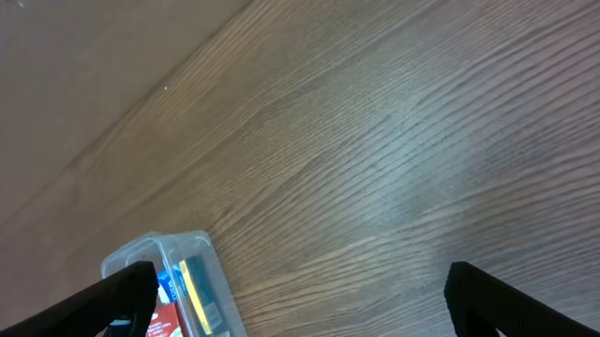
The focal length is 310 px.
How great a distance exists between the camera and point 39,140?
54.8 centimetres

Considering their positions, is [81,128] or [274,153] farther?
[81,128]

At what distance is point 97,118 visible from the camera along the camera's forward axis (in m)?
0.554

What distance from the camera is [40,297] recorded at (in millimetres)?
678

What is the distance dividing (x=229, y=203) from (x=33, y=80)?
32.6 centimetres

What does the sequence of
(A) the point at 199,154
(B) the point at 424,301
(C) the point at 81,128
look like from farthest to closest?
(C) the point at 81,128 > (A) the point at 199,154 > (B) the point at 424,301

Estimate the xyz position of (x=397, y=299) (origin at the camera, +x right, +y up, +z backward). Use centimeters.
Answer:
(11.9, -15.6, -35.7)

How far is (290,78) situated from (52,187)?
1.981 ft

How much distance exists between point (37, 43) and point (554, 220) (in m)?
0.622

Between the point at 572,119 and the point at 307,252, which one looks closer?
the point at 572,119

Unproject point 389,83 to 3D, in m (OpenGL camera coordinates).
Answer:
(0.110, 0.100, -0.362)

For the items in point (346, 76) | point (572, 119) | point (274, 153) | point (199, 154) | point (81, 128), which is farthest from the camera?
point (81, 128)

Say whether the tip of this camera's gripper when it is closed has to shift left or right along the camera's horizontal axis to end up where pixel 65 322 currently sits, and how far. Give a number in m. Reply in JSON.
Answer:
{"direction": "left", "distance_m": 0.046}

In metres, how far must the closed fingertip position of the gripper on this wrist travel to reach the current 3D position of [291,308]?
0.358

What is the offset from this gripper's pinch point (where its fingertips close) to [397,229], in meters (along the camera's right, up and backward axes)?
(0.119, -0.039, -0.262)

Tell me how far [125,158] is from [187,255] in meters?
0.248

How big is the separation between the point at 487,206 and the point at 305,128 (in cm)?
23.0

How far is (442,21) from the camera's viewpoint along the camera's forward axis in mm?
338

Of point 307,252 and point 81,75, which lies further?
point 81,75

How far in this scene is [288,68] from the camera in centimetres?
42.0

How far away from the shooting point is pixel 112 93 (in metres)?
0.512

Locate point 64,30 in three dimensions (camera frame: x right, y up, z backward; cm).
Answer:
(-29.3, 17.2, -37.9)

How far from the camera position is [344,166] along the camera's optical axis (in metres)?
0.385

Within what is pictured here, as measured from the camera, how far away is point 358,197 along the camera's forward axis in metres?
0.377

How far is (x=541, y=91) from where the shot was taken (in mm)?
299

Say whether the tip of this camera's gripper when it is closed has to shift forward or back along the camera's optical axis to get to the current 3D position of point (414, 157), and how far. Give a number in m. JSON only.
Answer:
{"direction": "forward", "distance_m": 0.255}

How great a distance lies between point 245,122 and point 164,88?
18.0 centimetres
